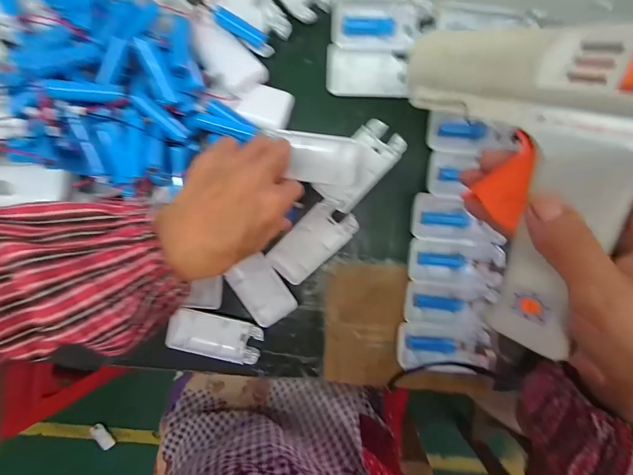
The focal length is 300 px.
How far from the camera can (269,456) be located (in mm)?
256

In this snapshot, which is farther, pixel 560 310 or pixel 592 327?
pixel 560 310

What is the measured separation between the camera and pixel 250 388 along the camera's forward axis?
397 millimetres

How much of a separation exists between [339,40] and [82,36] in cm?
21.8

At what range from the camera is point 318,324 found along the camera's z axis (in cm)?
33.6

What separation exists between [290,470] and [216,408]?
17.8 centimetres

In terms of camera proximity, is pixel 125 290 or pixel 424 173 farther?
pixel 424 173

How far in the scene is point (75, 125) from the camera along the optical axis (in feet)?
0.780

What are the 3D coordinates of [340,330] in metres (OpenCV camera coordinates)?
(0.026, 0.102, 0.334)

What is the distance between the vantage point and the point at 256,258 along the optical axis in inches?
12.31

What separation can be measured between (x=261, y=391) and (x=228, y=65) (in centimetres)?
37.0

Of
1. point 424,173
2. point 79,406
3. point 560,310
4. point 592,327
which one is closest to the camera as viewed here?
point 592,327

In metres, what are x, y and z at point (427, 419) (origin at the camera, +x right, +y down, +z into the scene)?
(0.428, 0.703, 1.175)

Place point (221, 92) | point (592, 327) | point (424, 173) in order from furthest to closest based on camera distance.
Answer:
point (424, 173) > point (221, 92) > point (592, 327)

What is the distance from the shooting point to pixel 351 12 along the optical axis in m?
0.294

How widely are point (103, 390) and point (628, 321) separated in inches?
54.37

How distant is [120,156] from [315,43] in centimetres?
21.4

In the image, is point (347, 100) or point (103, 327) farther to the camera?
point (347, 100)

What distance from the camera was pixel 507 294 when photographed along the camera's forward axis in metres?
0.185

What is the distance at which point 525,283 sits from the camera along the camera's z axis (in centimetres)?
17.6

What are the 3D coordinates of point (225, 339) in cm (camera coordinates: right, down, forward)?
(-9.9, 11.0, 33.0)

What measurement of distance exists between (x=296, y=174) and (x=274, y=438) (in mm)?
254

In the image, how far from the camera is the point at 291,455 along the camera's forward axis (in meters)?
0.267
